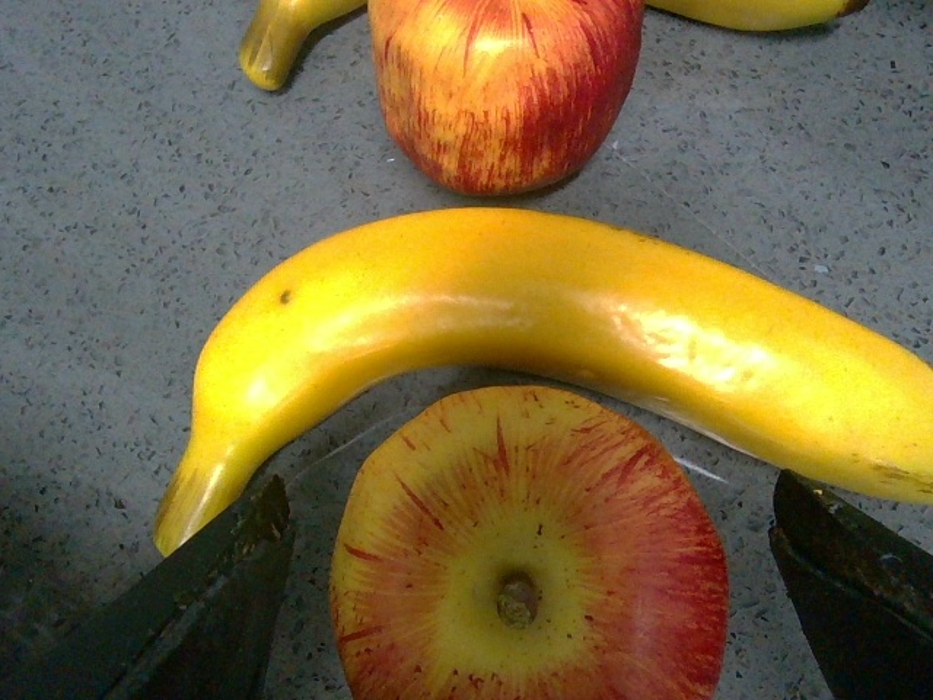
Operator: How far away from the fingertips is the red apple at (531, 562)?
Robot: Something like 0.015 meters.
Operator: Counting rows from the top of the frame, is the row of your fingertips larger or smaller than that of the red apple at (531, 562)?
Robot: The row number is smaller for the fingertips.
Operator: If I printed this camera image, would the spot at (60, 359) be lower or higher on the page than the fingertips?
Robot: In the camera image, the spot at (60, 359) appears higher than the fingertips.
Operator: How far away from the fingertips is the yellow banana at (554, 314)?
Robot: Something like 0.044 meters.
